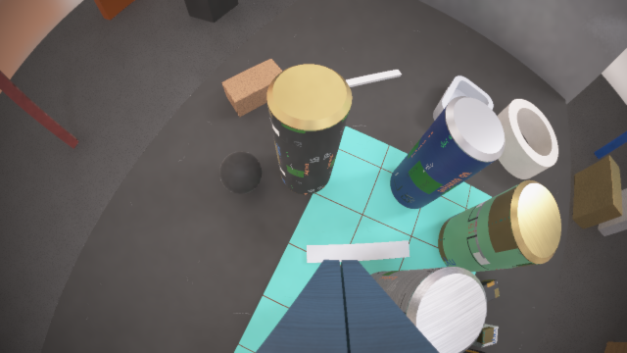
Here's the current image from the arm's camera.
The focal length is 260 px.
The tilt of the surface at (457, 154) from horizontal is 90 degrees.
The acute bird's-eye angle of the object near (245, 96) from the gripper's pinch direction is 36 degrees.
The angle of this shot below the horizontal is 69 degrees.
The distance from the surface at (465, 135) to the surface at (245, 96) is 0.225 m.
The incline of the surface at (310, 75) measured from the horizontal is 0 degrees.
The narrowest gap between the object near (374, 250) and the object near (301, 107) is 0.051 m.
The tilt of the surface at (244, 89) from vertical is 89 degrees.
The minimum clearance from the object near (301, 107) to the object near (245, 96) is 0.076 m.
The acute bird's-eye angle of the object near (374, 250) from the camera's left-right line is 1 degree.
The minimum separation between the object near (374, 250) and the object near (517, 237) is 0.034 m.
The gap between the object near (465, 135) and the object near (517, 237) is 0.029 m.
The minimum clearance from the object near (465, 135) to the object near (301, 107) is 0.065 m.
